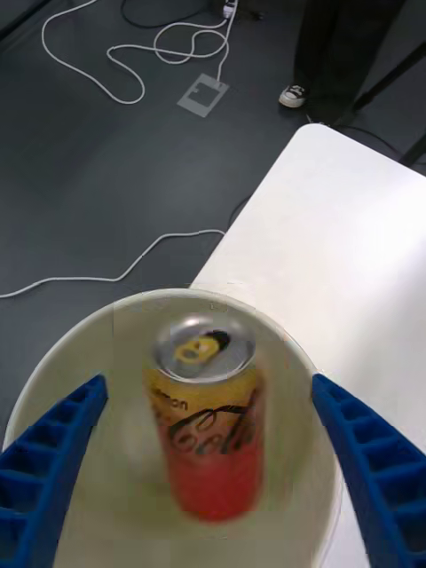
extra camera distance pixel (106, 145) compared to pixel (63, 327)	0.3m.
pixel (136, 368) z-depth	0.3m.
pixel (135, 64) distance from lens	1.7m.
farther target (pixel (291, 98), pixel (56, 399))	Pixel (291, 98).
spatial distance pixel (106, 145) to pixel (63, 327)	0.8m.
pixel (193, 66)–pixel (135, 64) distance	0.3m.
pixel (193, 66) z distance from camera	1.7m.
